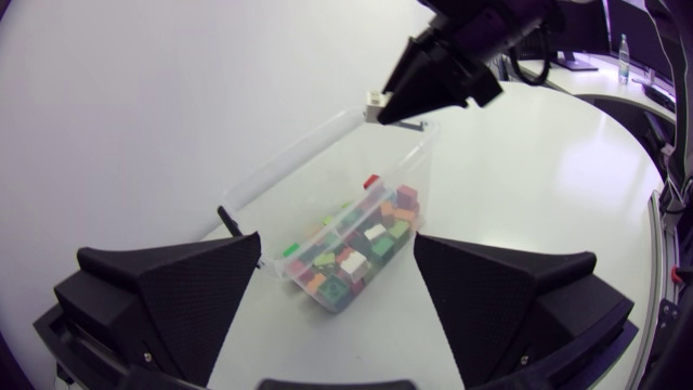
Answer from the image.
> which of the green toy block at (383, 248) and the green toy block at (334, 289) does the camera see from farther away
The green toy block at (383, 248).
